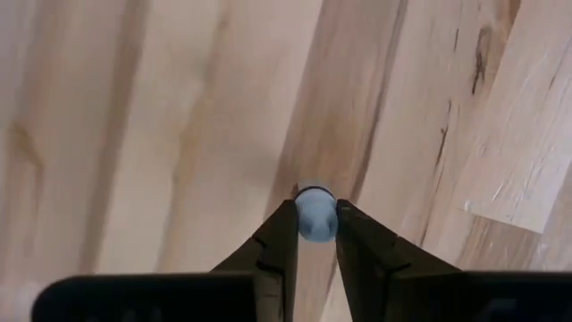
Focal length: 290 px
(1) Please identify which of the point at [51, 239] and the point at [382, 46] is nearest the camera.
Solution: The nearer one is the point at [382, 46].
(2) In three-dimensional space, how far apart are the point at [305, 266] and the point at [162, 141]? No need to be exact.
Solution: About 10cm, straight-line.
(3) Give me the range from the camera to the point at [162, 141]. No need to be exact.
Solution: Its depth is about 16cm.
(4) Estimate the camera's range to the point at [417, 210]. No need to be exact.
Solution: That's 15cm.
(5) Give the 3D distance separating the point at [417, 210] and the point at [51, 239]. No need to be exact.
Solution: 21cm
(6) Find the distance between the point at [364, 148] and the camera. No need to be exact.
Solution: Close to 15cm.
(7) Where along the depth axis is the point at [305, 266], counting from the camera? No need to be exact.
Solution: Estimated at 15cm.
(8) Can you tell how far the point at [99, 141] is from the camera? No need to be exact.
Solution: I'd estimate 16cm.
